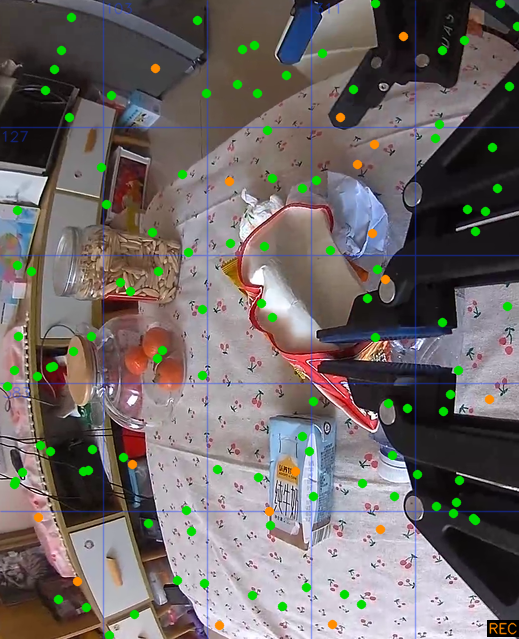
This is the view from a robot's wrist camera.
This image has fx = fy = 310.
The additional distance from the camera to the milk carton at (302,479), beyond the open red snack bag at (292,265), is 74 mm.
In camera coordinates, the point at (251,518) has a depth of 292 mm.
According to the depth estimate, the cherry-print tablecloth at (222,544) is 310 mm from the camera.
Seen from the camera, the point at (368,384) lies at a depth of 90 mm.
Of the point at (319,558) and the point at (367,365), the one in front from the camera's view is the point at (367,365).
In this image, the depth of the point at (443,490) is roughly 59 mm.
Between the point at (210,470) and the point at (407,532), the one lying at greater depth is the point at (210,470).
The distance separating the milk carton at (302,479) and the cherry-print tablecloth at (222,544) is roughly 196 mm.
